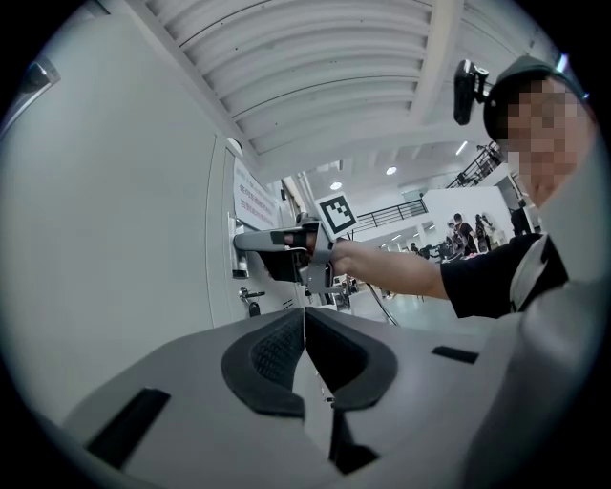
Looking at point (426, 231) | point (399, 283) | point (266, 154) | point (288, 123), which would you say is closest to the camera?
point (399, 283)

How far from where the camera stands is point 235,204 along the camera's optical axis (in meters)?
0.231

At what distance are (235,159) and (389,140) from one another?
165.7 cm

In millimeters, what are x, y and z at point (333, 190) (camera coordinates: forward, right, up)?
(6215, 1307, 2330)

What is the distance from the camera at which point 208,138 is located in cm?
18.3

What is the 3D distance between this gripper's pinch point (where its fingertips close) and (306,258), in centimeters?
11.6

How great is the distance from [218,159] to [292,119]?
1.356 meters

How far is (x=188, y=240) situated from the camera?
0.414 ft

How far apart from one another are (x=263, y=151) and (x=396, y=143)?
4.767 ft

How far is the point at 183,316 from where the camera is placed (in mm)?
96

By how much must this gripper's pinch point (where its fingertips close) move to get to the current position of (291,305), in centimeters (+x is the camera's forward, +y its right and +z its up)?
(24.7, -4.2, -11.1)

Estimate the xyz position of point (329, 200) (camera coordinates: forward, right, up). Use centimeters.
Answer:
(20.8, 3.7, 6.3)

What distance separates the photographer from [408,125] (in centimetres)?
109.2

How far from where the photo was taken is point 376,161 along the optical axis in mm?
4864

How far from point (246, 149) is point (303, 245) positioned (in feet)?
4.773

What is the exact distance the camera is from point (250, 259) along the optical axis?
233 mm

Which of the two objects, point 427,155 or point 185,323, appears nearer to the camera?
point 185,323

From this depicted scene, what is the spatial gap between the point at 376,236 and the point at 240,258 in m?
7.413

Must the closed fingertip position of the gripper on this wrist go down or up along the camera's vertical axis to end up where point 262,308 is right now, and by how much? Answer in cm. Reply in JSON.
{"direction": "down", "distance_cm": 5.8}

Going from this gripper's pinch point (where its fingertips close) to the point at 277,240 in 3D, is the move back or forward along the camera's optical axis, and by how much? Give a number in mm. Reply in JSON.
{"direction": "forward", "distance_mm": 84}

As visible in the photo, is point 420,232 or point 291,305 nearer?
point 291,305

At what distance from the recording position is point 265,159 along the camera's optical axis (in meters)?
1.390

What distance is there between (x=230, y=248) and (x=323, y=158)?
148.2 cm

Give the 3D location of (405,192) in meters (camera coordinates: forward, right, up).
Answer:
(6.121, 5.005, 2.478)

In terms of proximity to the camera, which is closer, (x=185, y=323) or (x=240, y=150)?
(x=185, y=323)

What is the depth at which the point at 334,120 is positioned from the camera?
3.883 feet

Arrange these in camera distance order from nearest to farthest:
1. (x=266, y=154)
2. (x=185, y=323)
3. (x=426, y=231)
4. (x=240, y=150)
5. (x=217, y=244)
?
(x=185, y=323), (x=217, y=244), (x=240, y=150), (x=266, y=154), (x=426, y=231)
